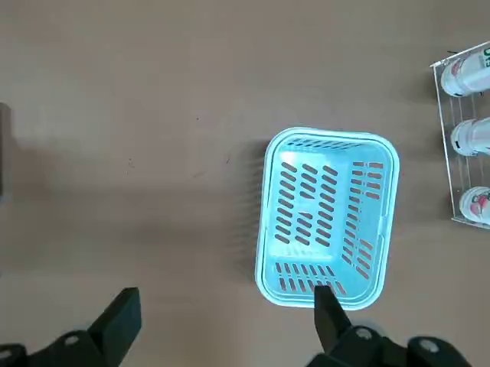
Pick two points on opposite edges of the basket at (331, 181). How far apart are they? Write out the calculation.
Actual size ≈ 19.5 cm
Edge pixels: (261, 213), (391, 225)
Size in pixels = sqrt((391 - 261)^2 + (225 - 213)^2) = 131 px
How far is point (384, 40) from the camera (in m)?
0.567
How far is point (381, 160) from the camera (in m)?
0.449
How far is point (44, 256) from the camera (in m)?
0.597
